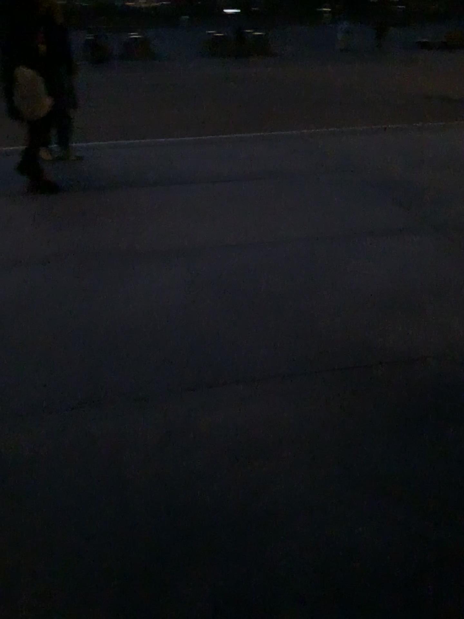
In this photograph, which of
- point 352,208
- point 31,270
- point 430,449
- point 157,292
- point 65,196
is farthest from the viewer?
point 65,196

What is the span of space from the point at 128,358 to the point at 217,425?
23.4 inches

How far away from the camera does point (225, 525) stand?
1.57m

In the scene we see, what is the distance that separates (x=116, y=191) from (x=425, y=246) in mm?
2545

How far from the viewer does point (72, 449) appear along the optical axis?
1.84 m

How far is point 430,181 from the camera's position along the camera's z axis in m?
4.48

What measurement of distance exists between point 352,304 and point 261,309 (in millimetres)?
486

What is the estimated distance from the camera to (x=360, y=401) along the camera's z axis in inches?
80.9

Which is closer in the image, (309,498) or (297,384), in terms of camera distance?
(309,498)

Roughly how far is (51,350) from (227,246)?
1.41 meters

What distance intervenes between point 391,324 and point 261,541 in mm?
1378

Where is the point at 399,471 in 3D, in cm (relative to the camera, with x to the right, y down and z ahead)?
(57, 57, 174)

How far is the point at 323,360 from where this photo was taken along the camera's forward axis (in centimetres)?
229

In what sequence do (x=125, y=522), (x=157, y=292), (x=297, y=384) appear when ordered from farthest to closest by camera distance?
(x=157, y=292)
(x=297, y=384)
(x=125, y=522)

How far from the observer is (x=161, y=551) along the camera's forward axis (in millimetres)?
1493

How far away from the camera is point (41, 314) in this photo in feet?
8.67

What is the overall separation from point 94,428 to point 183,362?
0.50 m

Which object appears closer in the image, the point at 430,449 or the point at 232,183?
the point at 430,449

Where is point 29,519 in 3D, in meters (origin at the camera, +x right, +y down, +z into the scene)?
(-0.62, 0.67, 1.59)

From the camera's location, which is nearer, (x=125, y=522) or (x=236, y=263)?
(x=125, y=522)

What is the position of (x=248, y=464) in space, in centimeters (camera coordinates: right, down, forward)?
(6, 56, 177)

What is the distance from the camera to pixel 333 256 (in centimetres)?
322

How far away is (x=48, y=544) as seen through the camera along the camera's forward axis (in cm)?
152
